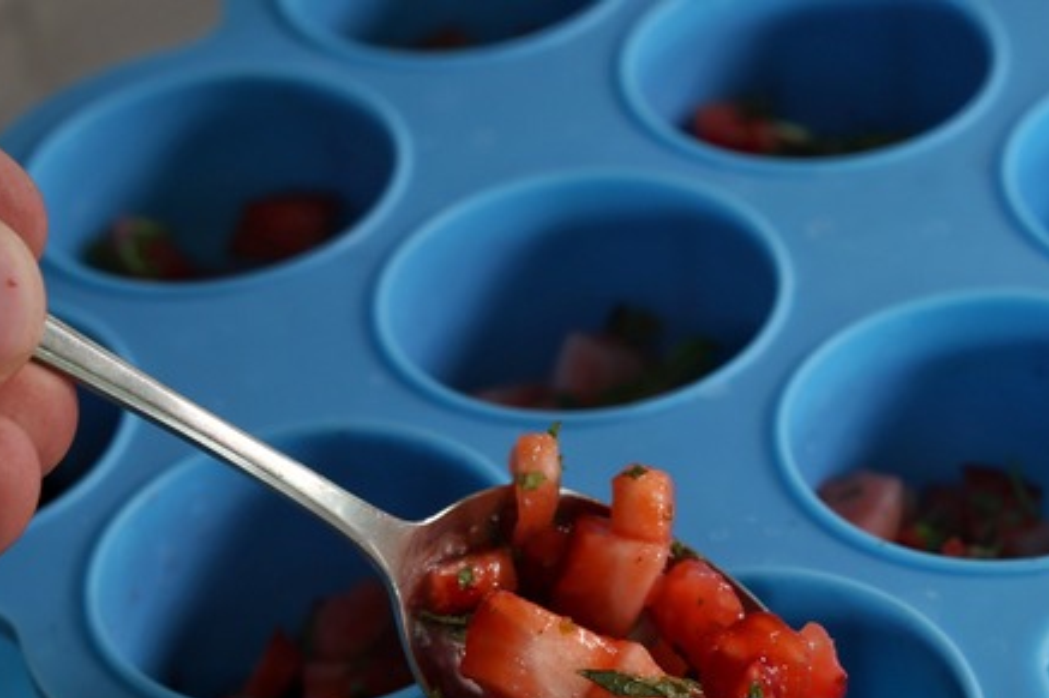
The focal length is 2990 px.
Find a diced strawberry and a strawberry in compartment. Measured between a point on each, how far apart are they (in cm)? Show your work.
Diced strawberry: at (531, 656), depth ≈ 35.0 cm
Strawberry in compartment: at (284, 226), depth ≈ 48.4 cm
Difference in the image plane ≈ 7.7 cm
Depth difference = 48.4 - 35.0 = 13.4 cm
Total distance = √(difference in the image plane² + depth difference²) = √(7.7² + 13.4²) = 15.5 cm
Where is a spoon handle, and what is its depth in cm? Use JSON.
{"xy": [224, 442], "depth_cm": 35.9}
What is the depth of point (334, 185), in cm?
49.4
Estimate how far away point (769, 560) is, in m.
0.389
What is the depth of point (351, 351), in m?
0.428
